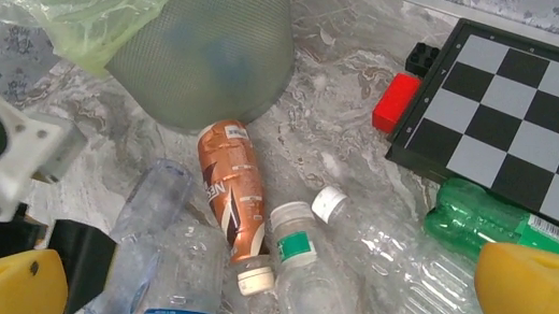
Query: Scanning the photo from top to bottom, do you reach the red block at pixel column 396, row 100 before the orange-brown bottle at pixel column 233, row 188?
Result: yes
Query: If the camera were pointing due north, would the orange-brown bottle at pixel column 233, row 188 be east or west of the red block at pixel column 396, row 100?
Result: west
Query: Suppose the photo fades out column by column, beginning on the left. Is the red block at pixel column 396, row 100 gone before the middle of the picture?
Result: no
